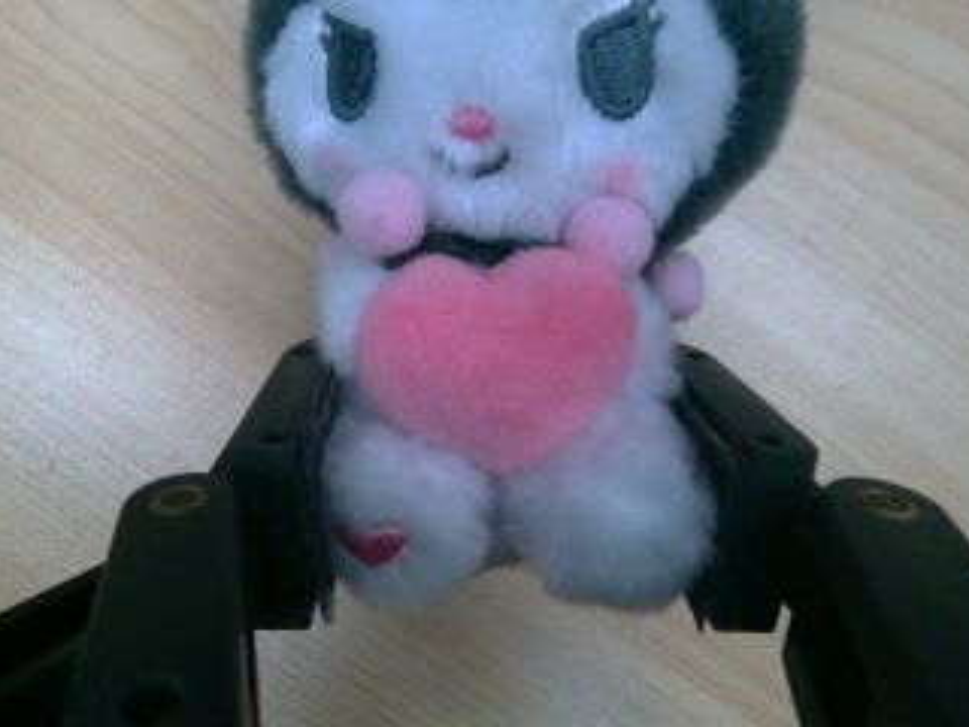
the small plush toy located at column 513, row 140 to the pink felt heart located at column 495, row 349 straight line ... 0.8 inches
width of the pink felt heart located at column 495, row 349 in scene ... 0.9 inches
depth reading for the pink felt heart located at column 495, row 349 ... 2.3 inches
